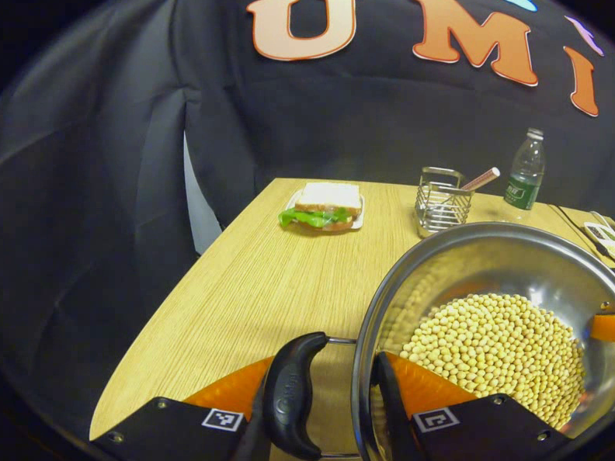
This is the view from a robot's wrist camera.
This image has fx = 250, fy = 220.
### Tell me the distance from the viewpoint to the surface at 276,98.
57.5 centimetres.

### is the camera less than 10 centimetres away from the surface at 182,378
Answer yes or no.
No.

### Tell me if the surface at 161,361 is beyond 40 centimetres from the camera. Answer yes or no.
No.

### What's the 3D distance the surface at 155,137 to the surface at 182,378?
66.7 centimetres.

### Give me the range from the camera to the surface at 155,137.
56.0 centimetres.

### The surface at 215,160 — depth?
68.6 centimetres.

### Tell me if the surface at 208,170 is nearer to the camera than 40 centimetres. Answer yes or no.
No.

